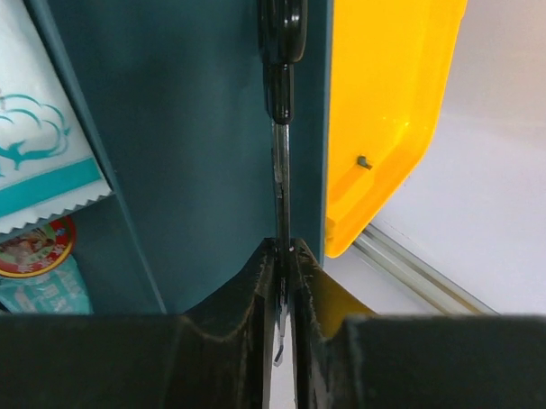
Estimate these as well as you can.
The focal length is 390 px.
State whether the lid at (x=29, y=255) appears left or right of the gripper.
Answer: left
